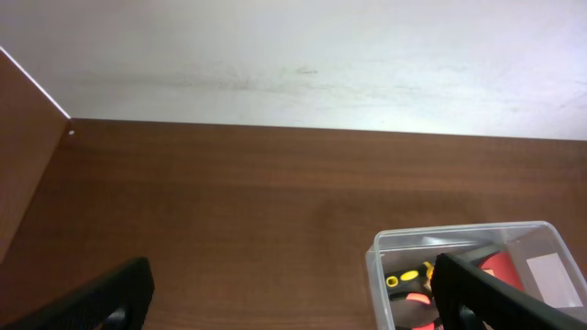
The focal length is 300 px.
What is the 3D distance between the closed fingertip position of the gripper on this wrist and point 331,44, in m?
0.463

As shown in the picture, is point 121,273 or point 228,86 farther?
point 228,86

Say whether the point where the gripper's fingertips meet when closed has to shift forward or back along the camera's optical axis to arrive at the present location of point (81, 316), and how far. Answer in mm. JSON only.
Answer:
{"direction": "back", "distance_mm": 30}

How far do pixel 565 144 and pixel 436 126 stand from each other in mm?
328

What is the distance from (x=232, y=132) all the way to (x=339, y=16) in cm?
34.8

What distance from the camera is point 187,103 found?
0.629m

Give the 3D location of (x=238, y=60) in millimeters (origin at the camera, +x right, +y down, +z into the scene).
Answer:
(-98, -186, 527)

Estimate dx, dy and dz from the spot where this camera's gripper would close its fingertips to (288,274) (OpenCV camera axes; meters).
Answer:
(-0.010, 0.162, 0.440)

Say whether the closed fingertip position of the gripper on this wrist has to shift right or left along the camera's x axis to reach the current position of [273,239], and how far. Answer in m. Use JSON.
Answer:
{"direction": "left", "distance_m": 0.038}

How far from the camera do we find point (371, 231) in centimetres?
58.2

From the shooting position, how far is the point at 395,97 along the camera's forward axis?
1.968ft

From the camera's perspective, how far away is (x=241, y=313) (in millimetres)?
501

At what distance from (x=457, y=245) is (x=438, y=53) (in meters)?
0.355

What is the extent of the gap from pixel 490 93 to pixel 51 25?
78.7cm

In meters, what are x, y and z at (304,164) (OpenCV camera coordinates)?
(0.023, -0.003, 0.648)

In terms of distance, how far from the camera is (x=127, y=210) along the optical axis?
22.80 inches

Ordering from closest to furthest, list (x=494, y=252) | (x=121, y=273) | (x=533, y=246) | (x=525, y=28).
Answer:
(x=121, y=273)
(x=525, y=28)
(x=533, y=246)
(x=494, y=252)

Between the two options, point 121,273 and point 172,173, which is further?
point 172,173

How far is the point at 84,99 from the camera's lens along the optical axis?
0.626 meters

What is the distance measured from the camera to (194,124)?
0.688m

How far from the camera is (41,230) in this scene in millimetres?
553

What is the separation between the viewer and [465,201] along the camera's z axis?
62.3 centimetres

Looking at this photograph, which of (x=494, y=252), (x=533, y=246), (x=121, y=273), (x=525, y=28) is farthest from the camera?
(x=494, y=252)

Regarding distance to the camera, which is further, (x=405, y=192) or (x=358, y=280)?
(x=405, y=192)

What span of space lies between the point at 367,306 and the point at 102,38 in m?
0.641

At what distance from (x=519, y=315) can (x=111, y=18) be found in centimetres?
58.0

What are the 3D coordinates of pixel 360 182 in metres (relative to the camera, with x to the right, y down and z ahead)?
(0.141, 0.036, 0.633)
